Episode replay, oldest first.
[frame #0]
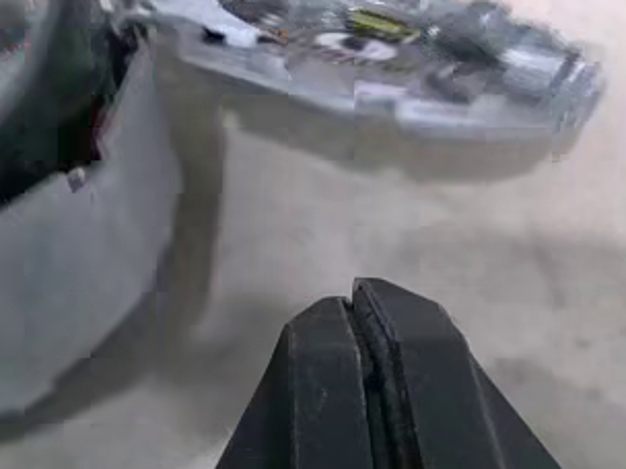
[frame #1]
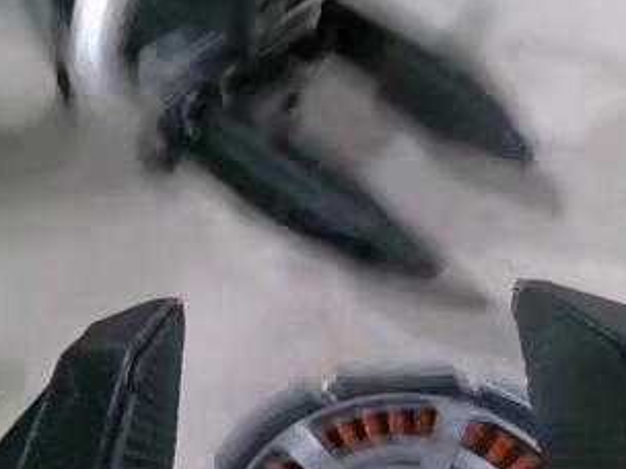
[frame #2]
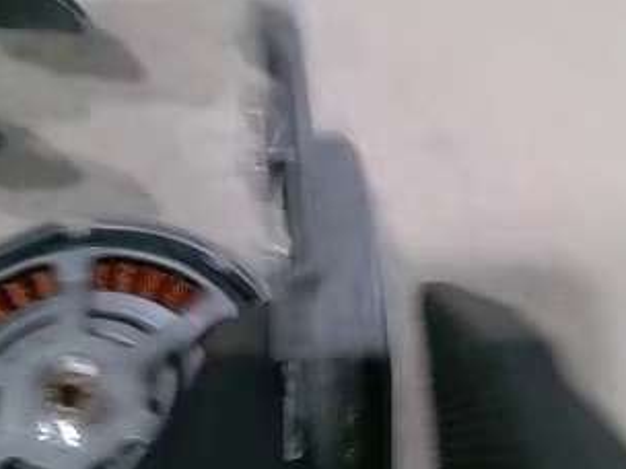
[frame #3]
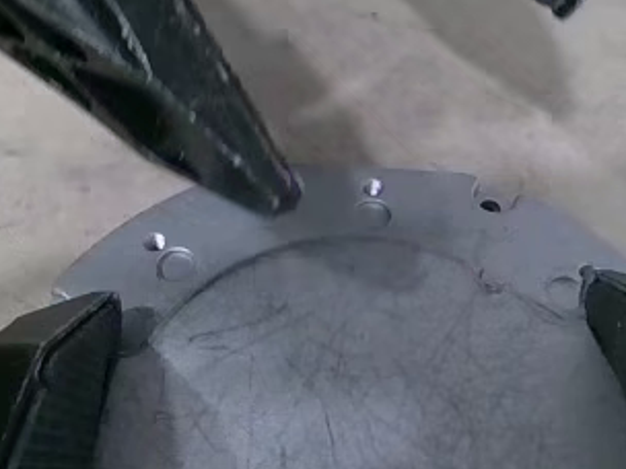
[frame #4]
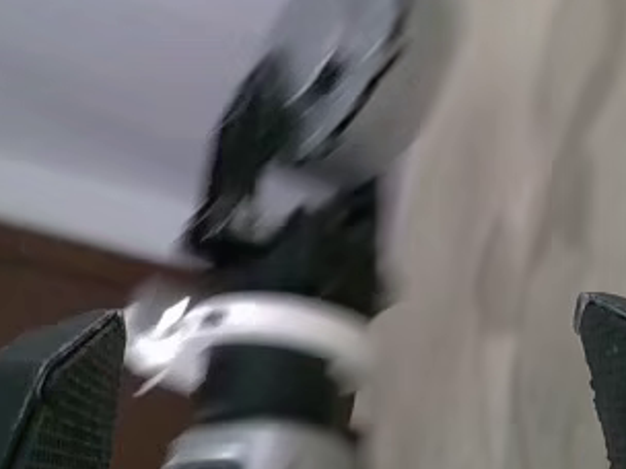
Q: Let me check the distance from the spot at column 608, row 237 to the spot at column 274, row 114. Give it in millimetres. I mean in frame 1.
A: 103 millimetres
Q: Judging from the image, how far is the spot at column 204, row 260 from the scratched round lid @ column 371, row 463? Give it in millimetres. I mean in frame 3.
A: 36 millimetres
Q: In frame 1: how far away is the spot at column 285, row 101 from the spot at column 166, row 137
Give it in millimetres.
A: 40 millimetres
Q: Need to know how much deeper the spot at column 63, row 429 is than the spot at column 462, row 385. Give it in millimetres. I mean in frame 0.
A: 41 millimetres
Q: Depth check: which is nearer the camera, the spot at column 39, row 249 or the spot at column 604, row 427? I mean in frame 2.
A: The spot at column 604, row 427
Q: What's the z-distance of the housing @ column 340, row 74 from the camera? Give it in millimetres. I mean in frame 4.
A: 247 millimetres
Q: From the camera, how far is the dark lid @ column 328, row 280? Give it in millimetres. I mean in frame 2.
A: 92 millimetres
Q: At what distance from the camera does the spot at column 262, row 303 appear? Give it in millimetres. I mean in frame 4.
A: 251 millimetres
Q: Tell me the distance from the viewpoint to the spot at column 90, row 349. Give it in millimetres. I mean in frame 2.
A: 173 millimetres
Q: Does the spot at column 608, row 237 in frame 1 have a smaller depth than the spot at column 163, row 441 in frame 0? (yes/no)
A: No
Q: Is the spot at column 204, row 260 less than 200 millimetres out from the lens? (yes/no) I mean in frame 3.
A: Yes
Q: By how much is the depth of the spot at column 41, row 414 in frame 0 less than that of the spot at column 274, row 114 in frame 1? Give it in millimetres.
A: 113 millimetres
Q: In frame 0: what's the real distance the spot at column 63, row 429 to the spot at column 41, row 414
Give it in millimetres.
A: 4 millimetres
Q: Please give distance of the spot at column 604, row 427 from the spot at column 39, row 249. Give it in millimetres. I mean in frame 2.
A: 142 millimetres
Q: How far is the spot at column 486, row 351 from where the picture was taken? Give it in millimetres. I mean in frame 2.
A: 79 millimetres
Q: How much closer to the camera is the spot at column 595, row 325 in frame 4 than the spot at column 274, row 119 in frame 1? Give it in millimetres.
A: 119 millimetres
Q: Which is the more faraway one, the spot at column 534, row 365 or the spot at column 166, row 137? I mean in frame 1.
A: The spot at column 166, row 137
